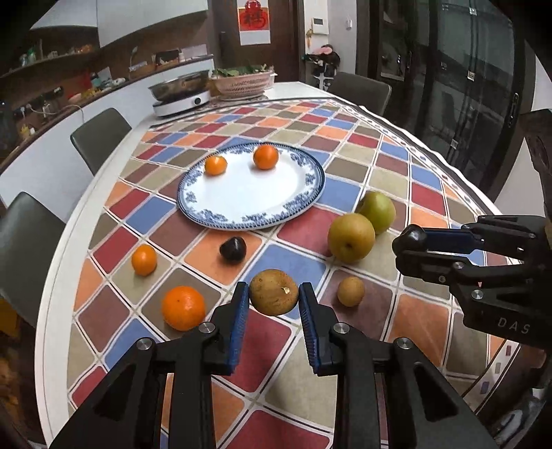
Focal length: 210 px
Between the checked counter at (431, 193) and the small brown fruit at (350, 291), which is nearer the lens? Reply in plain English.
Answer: the small brown fruit
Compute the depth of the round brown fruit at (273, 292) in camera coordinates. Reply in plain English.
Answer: Depth: 4.3 inches.
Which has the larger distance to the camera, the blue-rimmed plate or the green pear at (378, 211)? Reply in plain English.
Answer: I think the blue-rimmed plate.
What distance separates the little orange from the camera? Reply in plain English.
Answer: Its depth is about 7.8 inches.
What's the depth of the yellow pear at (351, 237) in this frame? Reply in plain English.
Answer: I'd estimate 7.3 inches.
